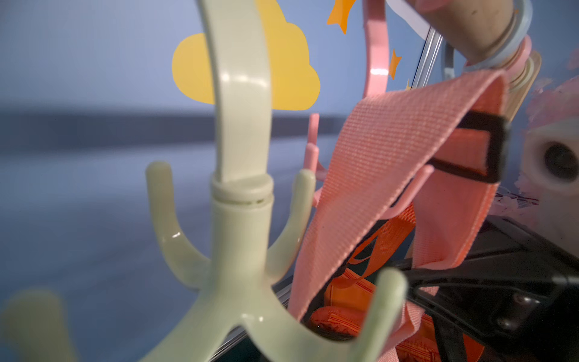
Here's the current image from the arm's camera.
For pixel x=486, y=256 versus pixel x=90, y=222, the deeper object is pixel x=90, y=222.
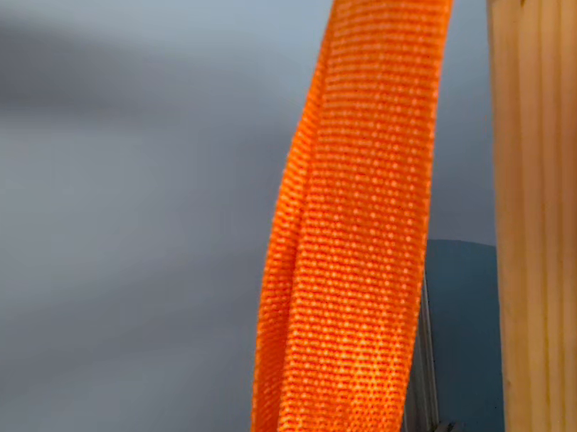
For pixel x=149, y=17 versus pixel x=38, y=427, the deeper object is pixel x=149, y=17.
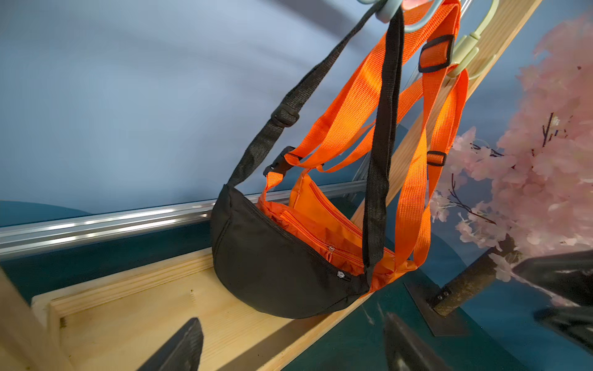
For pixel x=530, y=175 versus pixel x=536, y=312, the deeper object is pixel x=536, y=312.
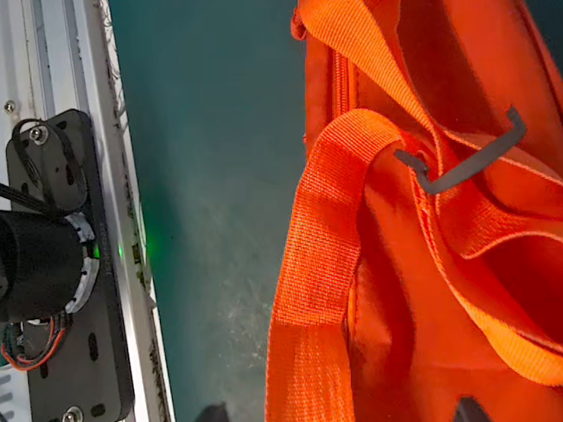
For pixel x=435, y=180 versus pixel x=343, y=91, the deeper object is pixel x=343, y=91.
